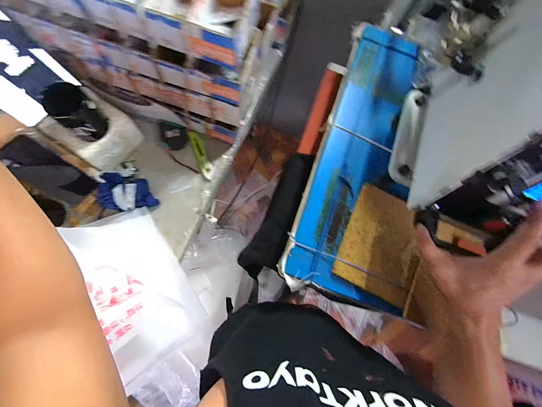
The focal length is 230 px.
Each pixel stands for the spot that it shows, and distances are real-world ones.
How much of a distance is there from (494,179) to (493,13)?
19.2 cm

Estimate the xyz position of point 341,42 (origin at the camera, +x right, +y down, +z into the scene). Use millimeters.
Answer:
(247, -565, 820)

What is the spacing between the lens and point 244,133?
2.449 feet

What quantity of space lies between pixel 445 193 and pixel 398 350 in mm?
1412

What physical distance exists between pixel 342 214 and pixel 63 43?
0.719m

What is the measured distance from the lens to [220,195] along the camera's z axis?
1501 mm

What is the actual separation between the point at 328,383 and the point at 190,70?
57.4 centimetres

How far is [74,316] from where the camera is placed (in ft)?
0.846

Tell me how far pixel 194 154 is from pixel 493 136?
63.8cm

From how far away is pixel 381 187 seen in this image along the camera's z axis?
17.80 inches

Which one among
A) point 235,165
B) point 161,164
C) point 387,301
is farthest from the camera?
point 235,165

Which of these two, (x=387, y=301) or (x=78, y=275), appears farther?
(x=387, y=301)

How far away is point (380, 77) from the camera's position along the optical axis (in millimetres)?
538

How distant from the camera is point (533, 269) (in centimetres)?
26.1

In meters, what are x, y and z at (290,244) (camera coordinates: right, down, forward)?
(0.035, 0.073, 0.417)

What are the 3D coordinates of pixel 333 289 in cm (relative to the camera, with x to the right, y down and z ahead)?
(11.0, 15.2, 41.2)

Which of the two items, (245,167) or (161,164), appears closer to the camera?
(161,164)

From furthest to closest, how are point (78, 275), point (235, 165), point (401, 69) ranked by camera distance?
point (235, 165)
point (401, 69)
point (78, 275)

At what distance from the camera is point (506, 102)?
24.1cm

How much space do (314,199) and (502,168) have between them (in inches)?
10.47

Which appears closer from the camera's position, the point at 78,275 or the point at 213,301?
the point at 78,275

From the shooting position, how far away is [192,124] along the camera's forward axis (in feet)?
2.178

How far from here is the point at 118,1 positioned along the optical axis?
1.325ft
